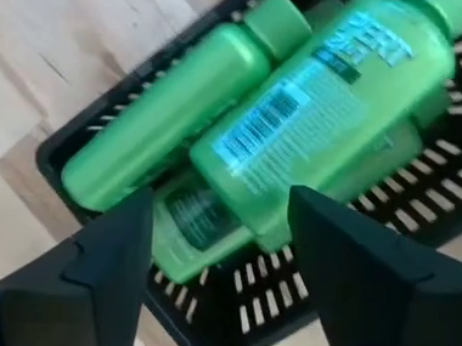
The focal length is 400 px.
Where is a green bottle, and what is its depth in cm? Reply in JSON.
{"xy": [224, 67], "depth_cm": 11.9}
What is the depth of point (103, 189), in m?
0.13
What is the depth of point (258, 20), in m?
0.12
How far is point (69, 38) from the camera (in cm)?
18.9
